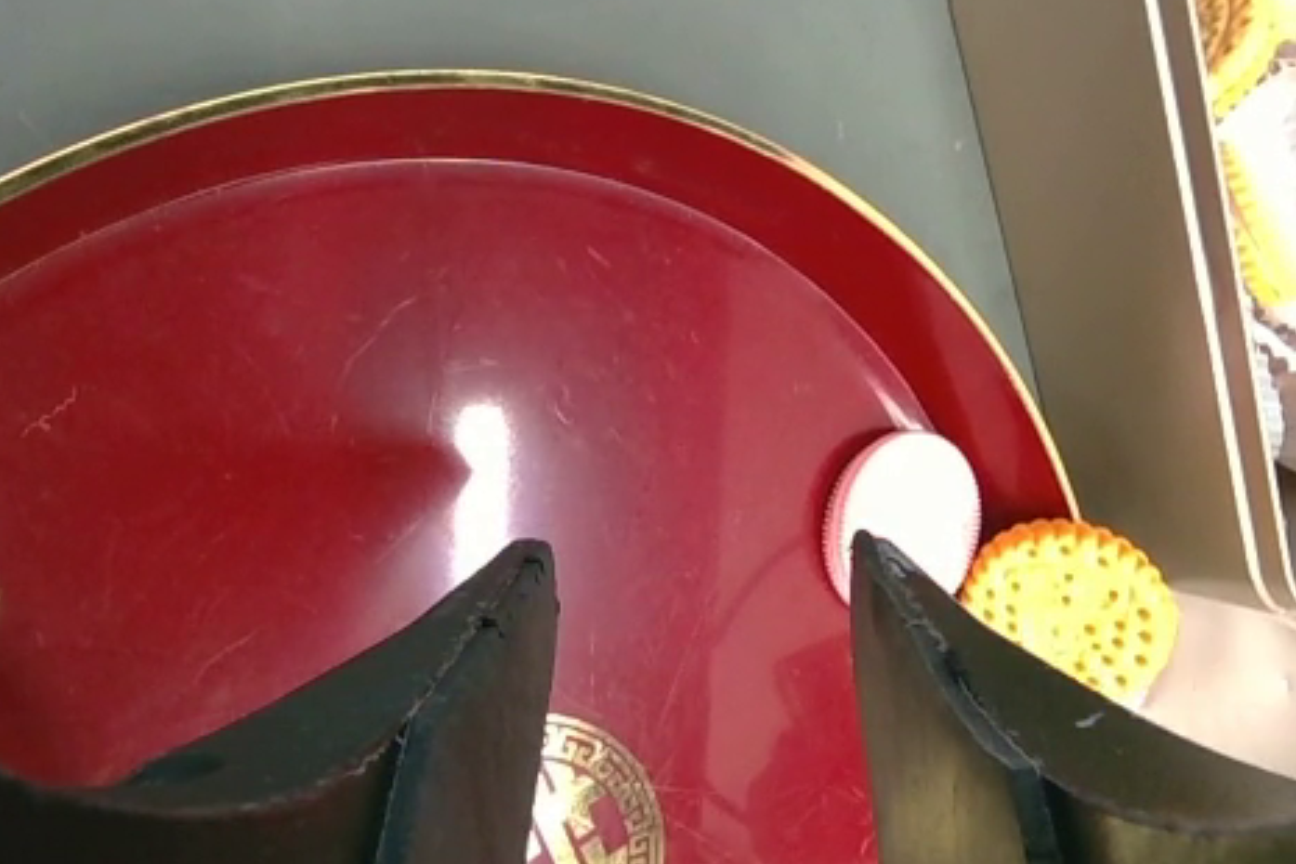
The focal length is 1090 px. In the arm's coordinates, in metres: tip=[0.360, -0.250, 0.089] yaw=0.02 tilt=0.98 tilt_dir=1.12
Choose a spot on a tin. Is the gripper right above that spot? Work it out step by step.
Tin: pixel (1068, 146)
Where the gripper would land: (495, 515)
Error right in the picture ≈ 0.128 m
Error up in the picture ≈ 0.079 m
Picture right, in the arm's axes = (cos(yaw), sin(yaw)) = (cos(0.02), sin(0.02)) = (1.000, 0.020)
Picture up, in the arm's axes = (-sin(yaw), cos(yaw)) = (-0.020, 1.000)
Move = error right * picture right + error up * picture up = 0.128 * (1.000, 0.020) + 0.079 * (-0.020, 1.000) = (0.126, 0.082) m
Goal = tip + move = (0.360, -0.250) + (0.126, 0.082) = (0.486, -0.168) m
Distance to move = sqrt(0.126^2 + 0.082^2) = 0.150 m
Lined up (within 0.02 m)? 0.150 >= 0.02, so no
